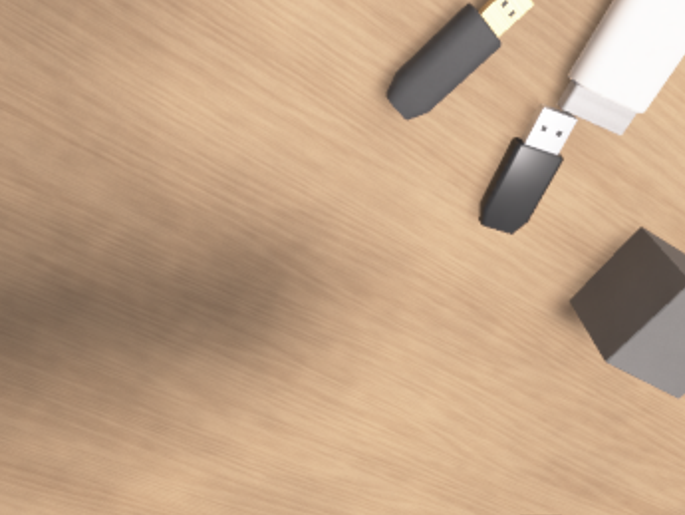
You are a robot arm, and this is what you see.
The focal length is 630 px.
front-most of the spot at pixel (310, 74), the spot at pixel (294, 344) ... The spot at pixel (310, 74)
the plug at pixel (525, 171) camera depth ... 0.207 m
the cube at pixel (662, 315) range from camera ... 0.202 m
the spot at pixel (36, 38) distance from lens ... 0.185 m
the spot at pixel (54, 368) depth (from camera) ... 0.246 m
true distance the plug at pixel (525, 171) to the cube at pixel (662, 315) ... 0.063 m
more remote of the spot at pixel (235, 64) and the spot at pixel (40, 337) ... The spot at pixel (40, 337)
